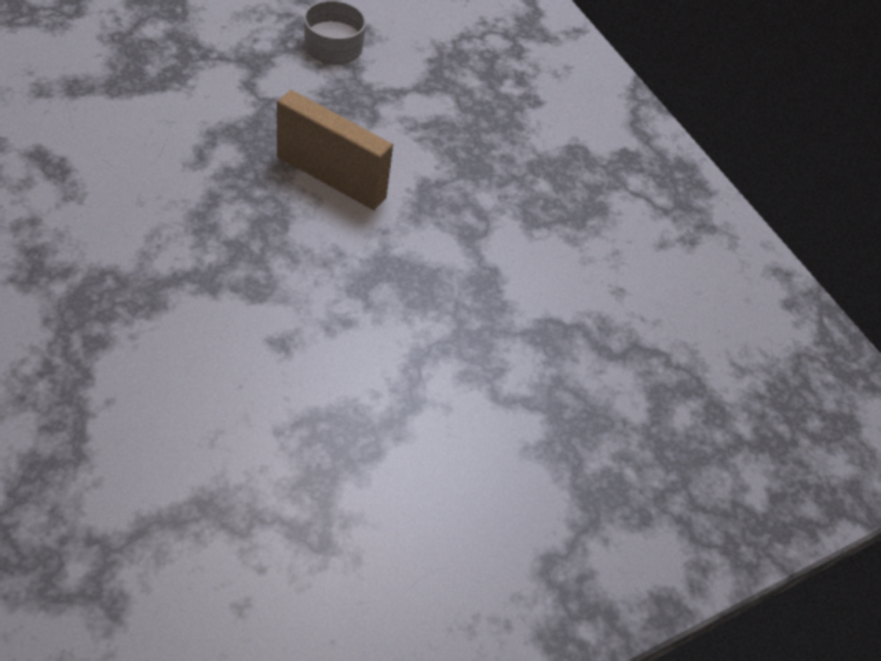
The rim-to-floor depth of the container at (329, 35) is 0.016 metres.
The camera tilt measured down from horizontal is 53°.
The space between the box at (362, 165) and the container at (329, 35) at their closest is 0.085 metres.
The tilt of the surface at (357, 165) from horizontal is 90°.
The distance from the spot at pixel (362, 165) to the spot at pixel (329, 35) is 0.157 metres.
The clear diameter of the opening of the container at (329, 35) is 0.040 metres.
